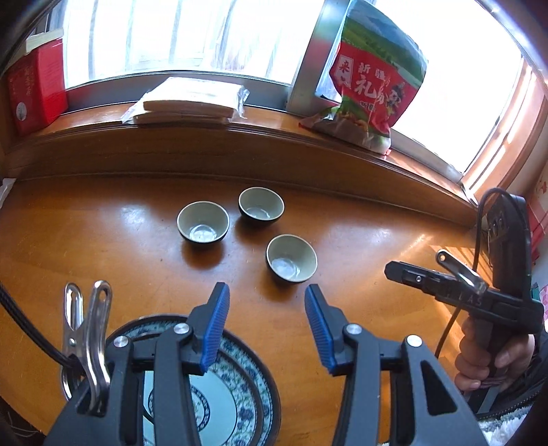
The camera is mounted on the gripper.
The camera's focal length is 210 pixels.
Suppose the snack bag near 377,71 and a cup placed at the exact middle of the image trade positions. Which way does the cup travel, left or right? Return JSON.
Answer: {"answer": "right"}
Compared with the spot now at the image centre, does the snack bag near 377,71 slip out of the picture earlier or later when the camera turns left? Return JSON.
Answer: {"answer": "earlier"}
